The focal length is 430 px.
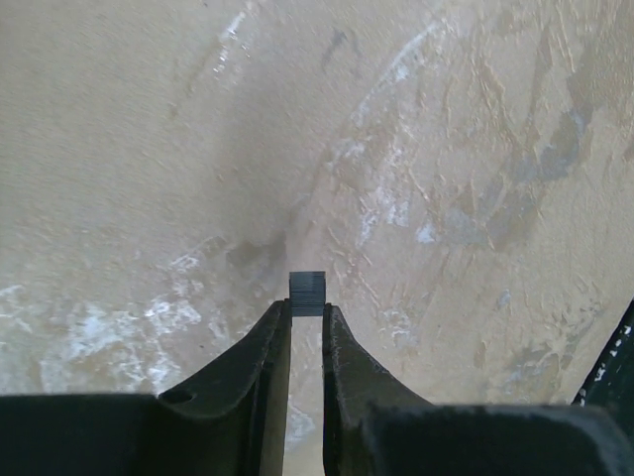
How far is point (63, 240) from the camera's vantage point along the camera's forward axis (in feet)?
0.540

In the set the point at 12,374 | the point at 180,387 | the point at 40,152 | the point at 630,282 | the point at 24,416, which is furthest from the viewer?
the point at 630,282

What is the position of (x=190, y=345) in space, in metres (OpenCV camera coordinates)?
(-0.054, 0.046, 0.184)

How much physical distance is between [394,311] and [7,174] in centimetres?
16.3

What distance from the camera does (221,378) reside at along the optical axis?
82mm

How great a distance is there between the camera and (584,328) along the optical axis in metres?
0.213

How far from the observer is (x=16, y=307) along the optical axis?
0.169 m

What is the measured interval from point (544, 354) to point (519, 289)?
0.043 m

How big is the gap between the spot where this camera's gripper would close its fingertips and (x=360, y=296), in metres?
0.047

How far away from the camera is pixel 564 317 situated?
0.687 feet

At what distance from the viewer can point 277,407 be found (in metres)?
0.102

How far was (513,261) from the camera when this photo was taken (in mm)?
196

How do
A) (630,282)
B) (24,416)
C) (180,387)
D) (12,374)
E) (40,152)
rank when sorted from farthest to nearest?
(630,282) → (12,374) → (40,152) → (180,387) → (24,416)

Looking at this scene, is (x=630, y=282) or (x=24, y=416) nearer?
(x=24, y=416)

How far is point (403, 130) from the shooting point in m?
0.172

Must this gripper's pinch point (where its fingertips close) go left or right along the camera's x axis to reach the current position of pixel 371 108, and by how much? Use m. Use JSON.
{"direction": "right", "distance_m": 0.025}

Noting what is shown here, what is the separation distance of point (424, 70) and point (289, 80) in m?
0.053

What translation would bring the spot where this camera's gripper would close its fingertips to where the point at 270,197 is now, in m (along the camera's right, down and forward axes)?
(-0.015, -0.042, 0.023)

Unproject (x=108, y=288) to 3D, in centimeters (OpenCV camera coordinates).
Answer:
(-8.4, 2.0, 17.2)

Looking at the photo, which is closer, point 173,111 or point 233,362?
point 233,362

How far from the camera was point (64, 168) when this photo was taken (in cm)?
15.8

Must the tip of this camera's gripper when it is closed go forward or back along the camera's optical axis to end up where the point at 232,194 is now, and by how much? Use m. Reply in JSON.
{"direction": "forward", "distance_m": 0.021}

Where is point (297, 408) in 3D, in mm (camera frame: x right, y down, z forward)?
(-9, 80, 201)

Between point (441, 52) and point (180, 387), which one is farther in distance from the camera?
point (441, 52)

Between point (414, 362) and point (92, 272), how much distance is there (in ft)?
0.483

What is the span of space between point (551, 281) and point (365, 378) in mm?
159

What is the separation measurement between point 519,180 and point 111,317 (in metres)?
0.184
